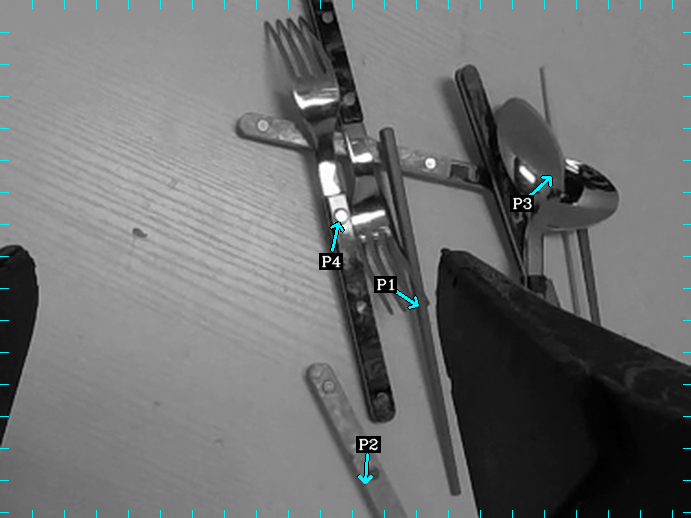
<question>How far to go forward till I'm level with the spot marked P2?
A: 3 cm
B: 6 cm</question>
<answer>A</answer>
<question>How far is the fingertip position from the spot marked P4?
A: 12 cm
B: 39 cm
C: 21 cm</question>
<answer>C</answer>
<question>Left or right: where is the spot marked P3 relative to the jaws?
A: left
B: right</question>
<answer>B</answer>
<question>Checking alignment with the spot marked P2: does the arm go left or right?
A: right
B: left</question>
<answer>A</answer>
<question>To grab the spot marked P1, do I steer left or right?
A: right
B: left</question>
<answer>A</answer>
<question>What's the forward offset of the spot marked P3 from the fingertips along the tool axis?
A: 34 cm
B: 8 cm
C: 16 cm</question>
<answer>C</answer>
